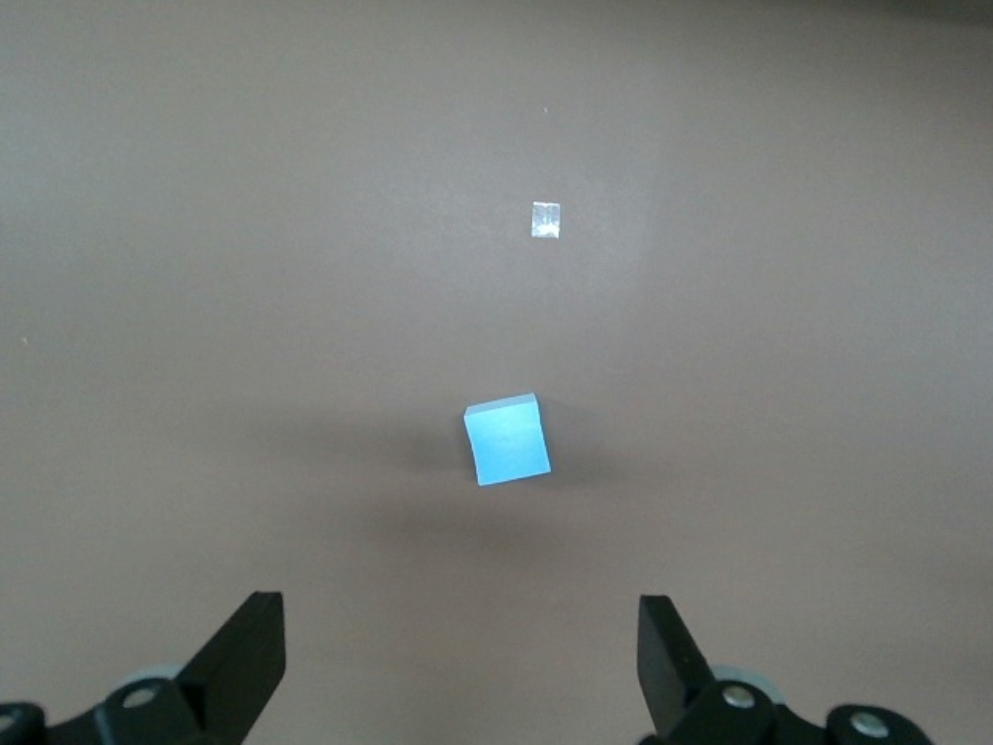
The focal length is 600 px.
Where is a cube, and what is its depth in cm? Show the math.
Position in the image: (509, 441)
Edge pixels: (470, 447), (543, 432)
Size in the image = √((543 − 470)² + (447 − 432)²) = 75 px
Physical size ≈ 6.1 cm
Depth = focal length × physical size / size in the image = 600 × 6.1 / 75 = 48.8 cm
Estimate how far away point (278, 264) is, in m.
0.526
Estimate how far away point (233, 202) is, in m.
0.519
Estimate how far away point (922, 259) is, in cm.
53.0
